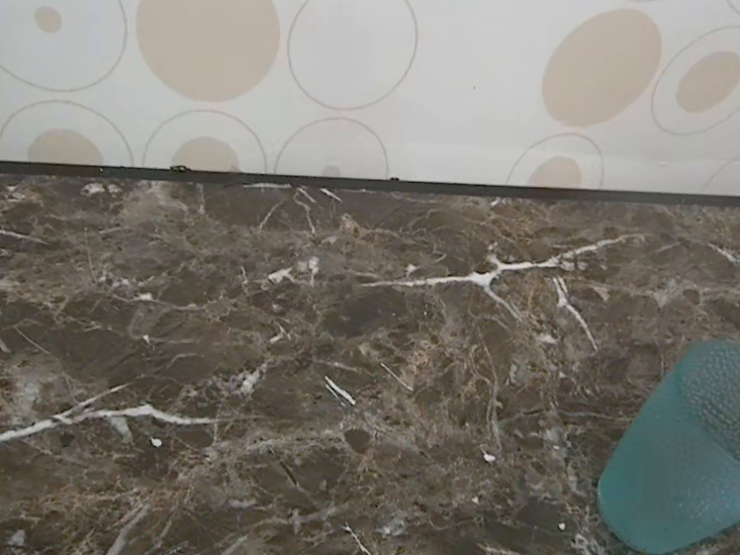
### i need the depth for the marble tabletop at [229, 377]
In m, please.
0.424

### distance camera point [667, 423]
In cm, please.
34.9

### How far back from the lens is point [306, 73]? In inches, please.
21.4

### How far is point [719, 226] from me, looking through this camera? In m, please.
0.650

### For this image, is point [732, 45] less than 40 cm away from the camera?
No

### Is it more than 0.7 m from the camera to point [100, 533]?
No

